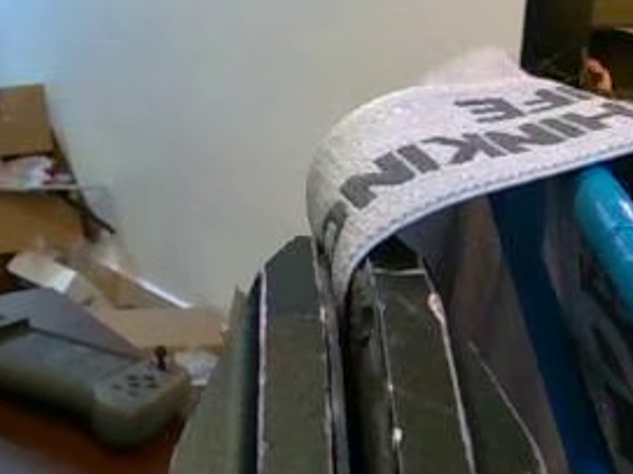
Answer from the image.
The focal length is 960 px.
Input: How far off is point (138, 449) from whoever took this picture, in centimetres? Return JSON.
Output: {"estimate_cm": 62.8}
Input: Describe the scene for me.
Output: A dark gripper in the foreground is holding a pale fabric band with dark capital letters on it, with blue items near it on the right. On the left is a grey device, with cardboard and other clutter behind it. A plain pale wall fills much of the background.
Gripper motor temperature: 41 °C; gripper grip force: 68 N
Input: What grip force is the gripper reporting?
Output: The gripper is reporting a grip force of 68 N.
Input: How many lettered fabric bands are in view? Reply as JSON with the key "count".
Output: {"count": 1}
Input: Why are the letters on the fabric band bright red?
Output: They aren't red; they're dark grey.
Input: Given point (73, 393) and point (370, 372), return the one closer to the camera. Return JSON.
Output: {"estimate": "point (370, 372)"}
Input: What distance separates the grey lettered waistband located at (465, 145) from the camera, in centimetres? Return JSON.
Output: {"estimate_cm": 10.5}
